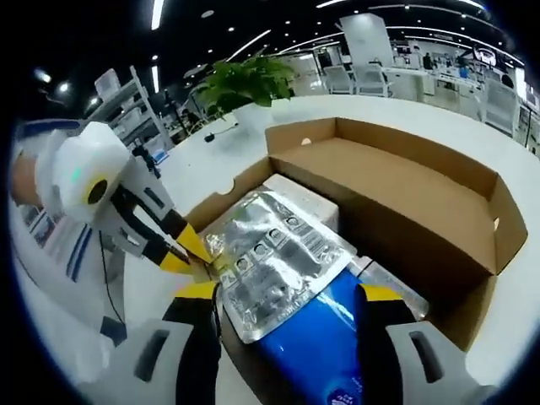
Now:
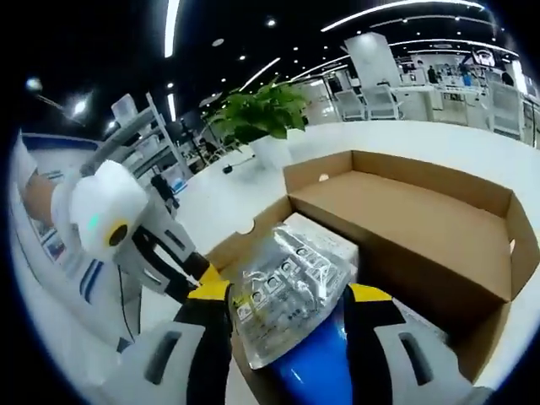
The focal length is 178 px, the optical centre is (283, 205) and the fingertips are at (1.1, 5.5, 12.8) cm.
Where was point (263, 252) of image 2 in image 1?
[246, 215]
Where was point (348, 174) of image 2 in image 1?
[331, 140]
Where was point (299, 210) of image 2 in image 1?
[280, 171]
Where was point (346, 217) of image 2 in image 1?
[328, 178]
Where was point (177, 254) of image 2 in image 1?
[155, 213]
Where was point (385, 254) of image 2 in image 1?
[366, 214]
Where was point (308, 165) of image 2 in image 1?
[291, 128]
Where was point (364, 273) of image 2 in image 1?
[344, 232]
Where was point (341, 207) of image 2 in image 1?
[322, 167]
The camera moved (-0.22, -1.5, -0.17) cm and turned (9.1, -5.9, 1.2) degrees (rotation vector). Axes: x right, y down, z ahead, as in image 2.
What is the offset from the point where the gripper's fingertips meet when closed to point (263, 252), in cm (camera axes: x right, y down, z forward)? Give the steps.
Same point in image 1: (246, 215)
Lens distortion: small
Corrected for the turn = (246, 215) rotated by (-9.1, 5.9, -1.2) degrees = (265, 244)
Shift in y = 244 - 252 = -8 px, too small to triangulate
Depth ≈ 20.4 cm
Right of the camera = (x - centre x) · depth / focal length = (263 - 283) · 20.4 / 178 = -2.3 cm
Down from the camera = (y - centre y) · depth / focal length = (252 - 205) · 20.4 / 178 = 5.4 cm
Offset = (right, down, depth) - fingertips = (-2.3, 5.4, 20.4) - (1.1, 5.5, 12.8) = (-3.4, -0.1, 7.6) cm
If I closed now, would that point be between the fingertips? no
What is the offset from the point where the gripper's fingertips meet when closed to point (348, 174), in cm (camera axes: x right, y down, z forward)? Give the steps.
Same point in image 1: (331, 140)
Lens distortion: small
Corrected for the turn = (331, 140) rotated by (-9.1, 5.9, -1.2) degrees = (348, 168)
Shift in y = 168 - 174 = -6 px, too small to triangulate
Depth ≈ 29.9 cm
Right of the camera ≈ 11.5 cm
Down from the camera ≈ -5.6 cm
Offset = (right, down, depth) - fingertips = (11.5, -5.6, 29.9) - (1.1, 5.5, 12.8) = (10.4, -11.1, 17.1) cm
If I closed now, would that point be between the fingertips? no
